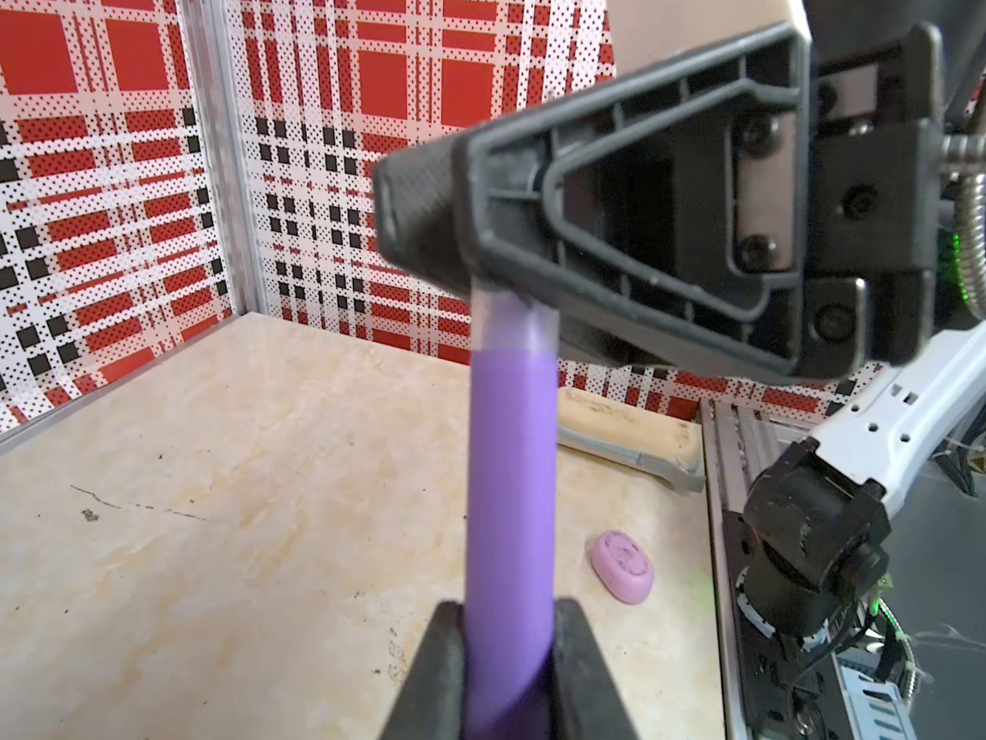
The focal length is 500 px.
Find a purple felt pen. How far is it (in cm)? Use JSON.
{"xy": [507, 618], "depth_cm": 7.0}
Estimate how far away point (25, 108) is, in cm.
51.1
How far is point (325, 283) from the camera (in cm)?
80.5
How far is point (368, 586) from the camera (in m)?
0.416
